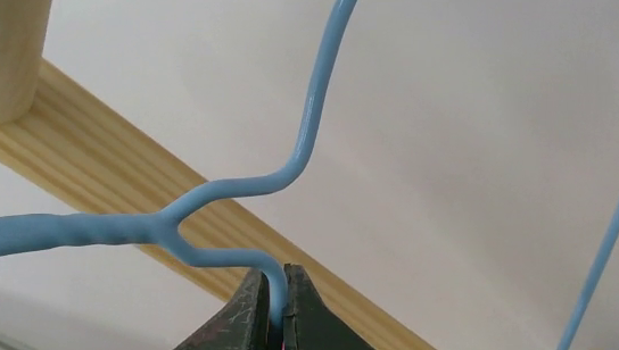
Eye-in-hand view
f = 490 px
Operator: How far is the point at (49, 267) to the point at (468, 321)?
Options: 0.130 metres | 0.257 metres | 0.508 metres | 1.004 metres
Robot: 0.508 metres
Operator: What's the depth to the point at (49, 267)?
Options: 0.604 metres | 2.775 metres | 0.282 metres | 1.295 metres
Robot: 0.604 metres
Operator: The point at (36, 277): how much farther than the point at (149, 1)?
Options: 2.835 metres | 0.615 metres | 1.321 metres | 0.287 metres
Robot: 0.287 metres
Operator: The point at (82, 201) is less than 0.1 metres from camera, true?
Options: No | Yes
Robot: No
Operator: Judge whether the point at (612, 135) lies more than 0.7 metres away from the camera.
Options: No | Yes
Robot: No
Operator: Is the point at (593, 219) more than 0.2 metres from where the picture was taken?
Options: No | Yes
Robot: Yes
